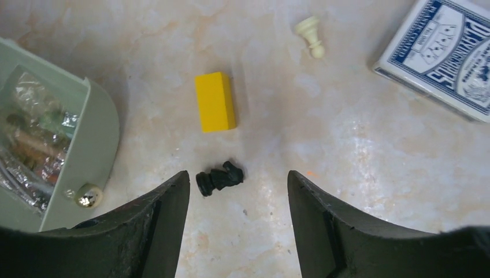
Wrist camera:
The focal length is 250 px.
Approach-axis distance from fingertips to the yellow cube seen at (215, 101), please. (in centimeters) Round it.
I'd say 8 cm.
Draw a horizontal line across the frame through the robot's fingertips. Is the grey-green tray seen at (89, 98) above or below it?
The grey-green tray seen at (89, 98) appears above the robot's fingertips in the frame.
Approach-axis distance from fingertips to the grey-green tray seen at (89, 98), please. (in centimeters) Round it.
I'd say 6 cm.
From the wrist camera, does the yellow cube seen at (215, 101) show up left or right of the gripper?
Going by the photo, left.
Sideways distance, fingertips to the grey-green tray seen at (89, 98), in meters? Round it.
Estimate: 0.11 m to the left.
